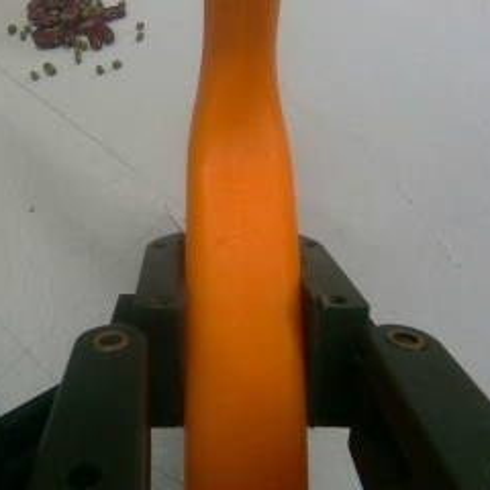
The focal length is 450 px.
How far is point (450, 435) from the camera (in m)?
0.05
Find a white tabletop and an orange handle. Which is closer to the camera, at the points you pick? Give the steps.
White tabletop: at (472, 154), depth ≈ 21.5 cm
Orange handle: at (241, 254), depth ≈ 8.6 cm
Depths: 8.6 < 21.5
Closer: orange handle
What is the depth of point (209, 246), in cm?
8.7
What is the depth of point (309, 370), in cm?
7.9
